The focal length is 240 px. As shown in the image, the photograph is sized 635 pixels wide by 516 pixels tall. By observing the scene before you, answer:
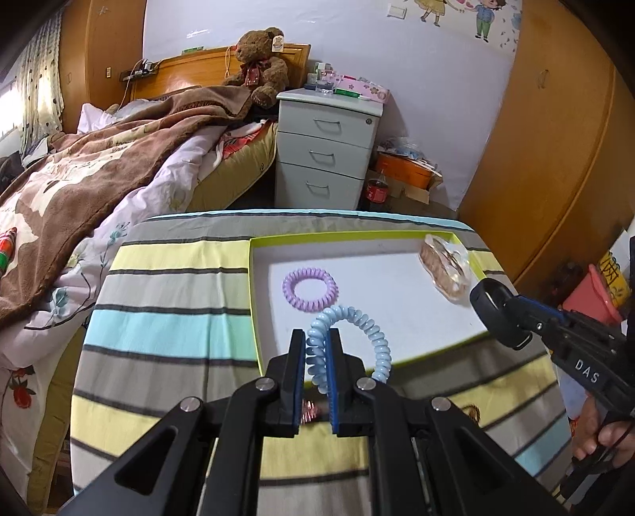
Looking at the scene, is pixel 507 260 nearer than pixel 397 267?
No

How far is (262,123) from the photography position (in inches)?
34.66

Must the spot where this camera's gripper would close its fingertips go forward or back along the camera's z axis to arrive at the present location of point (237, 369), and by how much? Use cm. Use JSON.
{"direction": "forward", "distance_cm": 5.7}

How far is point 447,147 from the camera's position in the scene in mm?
1095

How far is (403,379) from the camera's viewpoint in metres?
0.20

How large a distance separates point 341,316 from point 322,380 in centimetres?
4.0

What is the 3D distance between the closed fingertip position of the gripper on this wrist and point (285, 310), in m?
0.10

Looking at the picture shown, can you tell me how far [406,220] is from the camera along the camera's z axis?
367mm

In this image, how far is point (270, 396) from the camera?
0.07m

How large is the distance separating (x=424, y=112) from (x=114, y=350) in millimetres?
1482

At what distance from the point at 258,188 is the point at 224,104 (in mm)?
498

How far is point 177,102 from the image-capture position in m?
0.77

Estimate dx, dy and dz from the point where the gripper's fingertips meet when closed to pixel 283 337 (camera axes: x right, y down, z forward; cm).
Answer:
(-2.7, 2.3, 8.1)

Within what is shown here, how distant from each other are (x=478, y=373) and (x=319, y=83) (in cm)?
115.6

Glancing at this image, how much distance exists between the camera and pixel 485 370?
207 mm

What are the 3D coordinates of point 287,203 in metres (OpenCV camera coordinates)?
(-0.125, -0.331, 1.124)

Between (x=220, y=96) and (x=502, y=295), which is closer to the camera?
(x=502, y=295)

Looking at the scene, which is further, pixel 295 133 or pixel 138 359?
pixel 295 133

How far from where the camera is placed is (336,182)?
98.7 centimetres

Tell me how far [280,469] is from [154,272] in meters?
0.24

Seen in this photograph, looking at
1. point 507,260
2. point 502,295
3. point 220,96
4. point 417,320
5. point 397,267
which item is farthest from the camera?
point 220,96

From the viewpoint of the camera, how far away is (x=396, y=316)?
243 millimetres

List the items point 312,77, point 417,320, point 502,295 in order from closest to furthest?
point 502,295, point 417,320, point 312,77

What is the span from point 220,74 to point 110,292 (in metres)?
1.52

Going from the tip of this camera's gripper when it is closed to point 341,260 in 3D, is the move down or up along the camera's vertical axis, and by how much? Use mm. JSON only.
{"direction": "up", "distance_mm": 50}

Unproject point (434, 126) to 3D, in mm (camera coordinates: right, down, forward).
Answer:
(659, -801, 1042)

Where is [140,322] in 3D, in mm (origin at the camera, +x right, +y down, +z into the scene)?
(-175, 50, 197)
